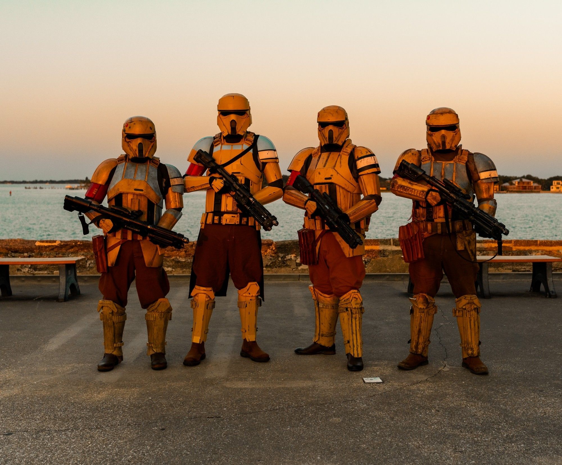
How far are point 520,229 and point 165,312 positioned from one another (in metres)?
51.6

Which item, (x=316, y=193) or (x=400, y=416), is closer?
(x=400, y=416)

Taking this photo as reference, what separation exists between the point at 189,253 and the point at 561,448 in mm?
7746

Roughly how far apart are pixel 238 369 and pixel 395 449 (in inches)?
77.1

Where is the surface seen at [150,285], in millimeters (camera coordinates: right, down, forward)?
(-1146, 462, 5238)

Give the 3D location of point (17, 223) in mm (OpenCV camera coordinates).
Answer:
(-29298, -1017, 66438)

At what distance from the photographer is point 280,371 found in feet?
16.6

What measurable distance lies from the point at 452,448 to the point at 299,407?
3.61 ft

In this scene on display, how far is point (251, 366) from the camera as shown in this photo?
522 cm

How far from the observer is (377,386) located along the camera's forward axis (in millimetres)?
4613

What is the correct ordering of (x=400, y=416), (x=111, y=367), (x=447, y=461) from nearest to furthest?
(x=447, y=461), (x=400, y=416), (x=111, y=367)

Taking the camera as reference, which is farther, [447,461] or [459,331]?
[459,331]

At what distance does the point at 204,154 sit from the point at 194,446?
8.64 feet

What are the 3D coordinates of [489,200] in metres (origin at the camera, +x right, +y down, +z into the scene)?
(1.78, -0.27, 5.10)

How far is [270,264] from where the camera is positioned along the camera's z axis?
34.2 ft

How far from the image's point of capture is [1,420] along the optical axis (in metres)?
3.94

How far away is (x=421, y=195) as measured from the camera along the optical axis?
5012 millimetres

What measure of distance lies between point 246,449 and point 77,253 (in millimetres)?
8018

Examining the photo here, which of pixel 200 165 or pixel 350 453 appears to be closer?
pixel 350 453

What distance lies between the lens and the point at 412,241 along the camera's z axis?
200 inches

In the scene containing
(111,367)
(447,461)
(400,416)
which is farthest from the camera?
(111,367)

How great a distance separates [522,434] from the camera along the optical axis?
3.65 m

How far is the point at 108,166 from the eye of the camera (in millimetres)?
5336
